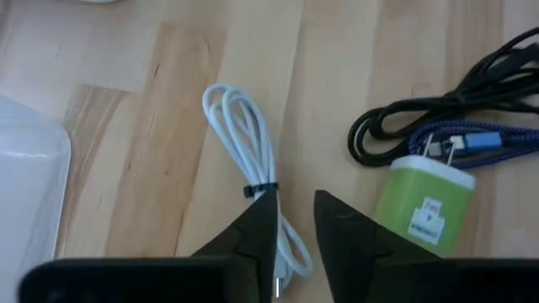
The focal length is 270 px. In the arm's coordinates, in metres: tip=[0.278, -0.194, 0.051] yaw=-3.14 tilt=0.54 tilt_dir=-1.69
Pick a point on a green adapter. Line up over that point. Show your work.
Green adapter: at (422, 207)
Where the gripper would land: (284, 203)
Gap right in the image ≈ 0.057 m
Gap up in the image ≈ -0.002 m
Image right, in the arm's axes = (cos(yaw), sin(yaw)) = (cos(-3.14), sin(-3.14)) = (-1.000, -0.002)
Image up, in the arm's axes = (-sin(yaw), cos(yaw)) = (0.002, -1.000)
Move = gap right × image right + gap up × image up = 0.057 × (-1.000, -0.002) + (-0.002) × (0.002, -1.000) = (-0.057, 0.002) m
New position = tip + move = (0.278, -0.194) + (-0.057, 0.002) = (0.221, -0.192) m
Distance to move = √((-0.057)² + 0.002²) = 0.057 m
Lined up already (within 0.02 m)? 0.057 ≥ 0.02, so no
